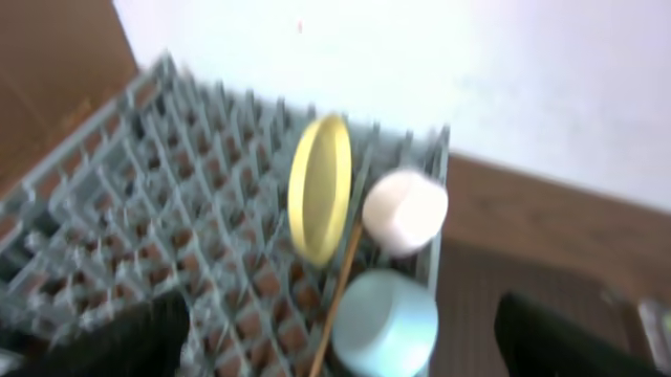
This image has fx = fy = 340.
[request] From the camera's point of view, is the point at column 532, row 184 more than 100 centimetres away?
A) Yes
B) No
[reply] B
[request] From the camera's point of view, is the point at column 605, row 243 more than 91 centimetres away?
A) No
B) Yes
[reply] A
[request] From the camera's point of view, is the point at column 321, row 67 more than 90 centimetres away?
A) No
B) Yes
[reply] A
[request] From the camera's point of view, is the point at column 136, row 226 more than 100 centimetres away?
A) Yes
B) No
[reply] B
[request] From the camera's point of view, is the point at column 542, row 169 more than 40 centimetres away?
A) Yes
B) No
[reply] A
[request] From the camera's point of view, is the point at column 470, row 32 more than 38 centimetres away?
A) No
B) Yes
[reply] B
